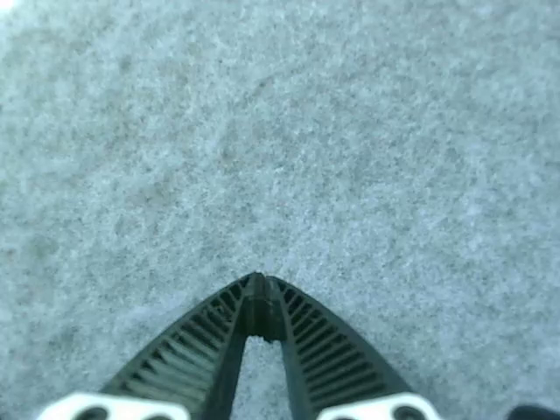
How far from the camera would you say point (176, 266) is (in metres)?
0.140

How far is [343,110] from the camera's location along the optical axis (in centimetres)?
13.9

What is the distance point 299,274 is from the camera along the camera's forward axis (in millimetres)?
134

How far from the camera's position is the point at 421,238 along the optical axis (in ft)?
0.430

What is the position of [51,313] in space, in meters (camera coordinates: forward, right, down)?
(0.144, -0.087, 0.037)

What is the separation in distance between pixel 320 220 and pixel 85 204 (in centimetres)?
8.8

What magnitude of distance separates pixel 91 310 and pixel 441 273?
0.122m

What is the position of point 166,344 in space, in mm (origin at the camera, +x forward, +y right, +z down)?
(93, -29, 31)

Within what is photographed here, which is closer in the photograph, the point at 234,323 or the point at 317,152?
the point at 234,323

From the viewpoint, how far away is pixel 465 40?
5.37 inches

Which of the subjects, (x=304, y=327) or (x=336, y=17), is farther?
(x=336, y=17)

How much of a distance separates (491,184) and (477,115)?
24mm

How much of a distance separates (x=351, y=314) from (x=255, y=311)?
1.38 inches

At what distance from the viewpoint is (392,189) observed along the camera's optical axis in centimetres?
13.4

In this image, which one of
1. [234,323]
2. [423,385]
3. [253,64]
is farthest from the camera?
[253,64]

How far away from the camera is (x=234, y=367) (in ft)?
0.322

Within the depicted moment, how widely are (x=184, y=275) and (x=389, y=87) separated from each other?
0.321 feet

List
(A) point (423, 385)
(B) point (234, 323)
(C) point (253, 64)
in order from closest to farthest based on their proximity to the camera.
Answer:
(B) point (234, 323), (A) point (423, 385), (C) point (253, 64)

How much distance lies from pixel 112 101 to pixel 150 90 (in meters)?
0.015

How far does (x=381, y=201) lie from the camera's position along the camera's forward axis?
0.134 metres

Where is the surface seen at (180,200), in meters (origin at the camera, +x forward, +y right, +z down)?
(0.143, -0.040, -0.004)

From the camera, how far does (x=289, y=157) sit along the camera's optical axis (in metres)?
0.139
